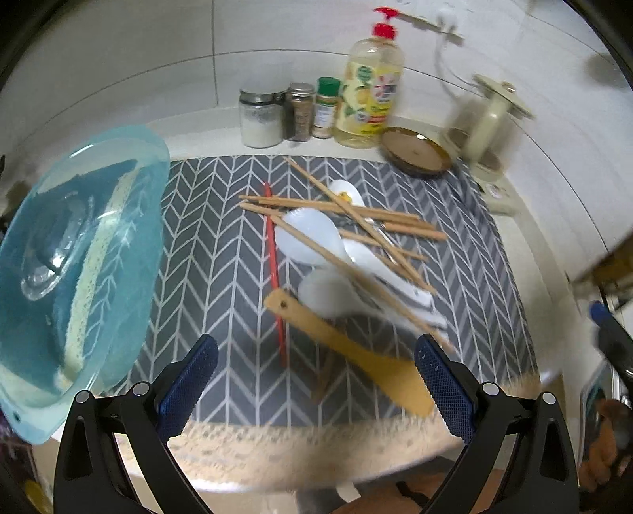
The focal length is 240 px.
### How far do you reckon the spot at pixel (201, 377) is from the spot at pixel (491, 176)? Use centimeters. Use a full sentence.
Measured point to point, the spot at pixel (201, 377) and the spot at pixel (491, 176) are 50.8 centimeters apart.

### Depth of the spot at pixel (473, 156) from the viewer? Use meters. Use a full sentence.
Relative to the camera, the spot at pixel (473, 156) sits at a depth of 0.291 meters.

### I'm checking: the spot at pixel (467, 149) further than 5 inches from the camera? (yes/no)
yes

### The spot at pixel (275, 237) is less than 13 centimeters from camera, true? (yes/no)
no

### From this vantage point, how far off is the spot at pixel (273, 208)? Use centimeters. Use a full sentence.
The camera sees the spot at pixel (273, 208) at a depth of 29.4 centimeters.

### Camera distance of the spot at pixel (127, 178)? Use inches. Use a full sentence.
The spot at pixel (127, 178) is at a depth of 11.1 inches.

